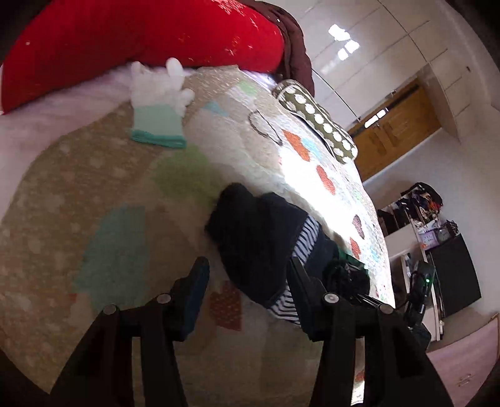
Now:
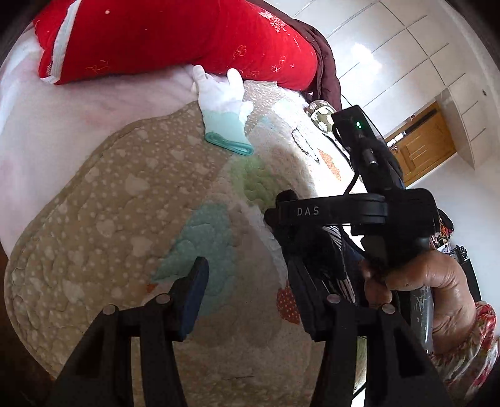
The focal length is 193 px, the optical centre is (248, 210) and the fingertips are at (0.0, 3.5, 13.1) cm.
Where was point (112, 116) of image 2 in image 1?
[44, 135]
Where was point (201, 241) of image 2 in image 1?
[111, 251]
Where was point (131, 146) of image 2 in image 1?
[52, 163]
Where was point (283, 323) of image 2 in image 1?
[218, 330]
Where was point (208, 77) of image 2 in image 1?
[145, 72]
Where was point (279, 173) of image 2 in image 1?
[223, 162]
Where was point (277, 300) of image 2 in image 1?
[210, 305]
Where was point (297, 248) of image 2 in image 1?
[237, 245]
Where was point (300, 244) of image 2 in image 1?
[242, 240]
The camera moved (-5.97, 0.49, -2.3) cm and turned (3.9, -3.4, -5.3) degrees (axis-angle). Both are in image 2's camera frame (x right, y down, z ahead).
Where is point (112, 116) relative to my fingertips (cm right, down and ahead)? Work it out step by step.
In image 1: (44, 135)
Lens distortion: too large to triangulate
Estimated depth ~ 13.3 cm
Right of the camera ~ -12.9 cm
Down from the camera ~ -9.0 cm
From the fingertips = (right, down, depth) - fingertips = (-12.9, -9.0, 13.3) - (0.0, 3.5, 13.1) = (-12.9, -12.5, 0.2) cm
Between the fingers? no
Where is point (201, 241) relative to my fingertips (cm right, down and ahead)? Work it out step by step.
In image 1: (111, 251)
Lens distortion: too large to triangulate
Estimated depth ~ 13.8 cm
Right of the camera ~ -3.5 cm
Down from the camera ~ 2.3 cm
From the fingertips = (right, down, depth) - fingertips = (-3.5, 2.3, 13.8) - (0.0, 3.5, 13.1) = (-3.5, -1.2, 0.7) cm
Between the fingers? maybe
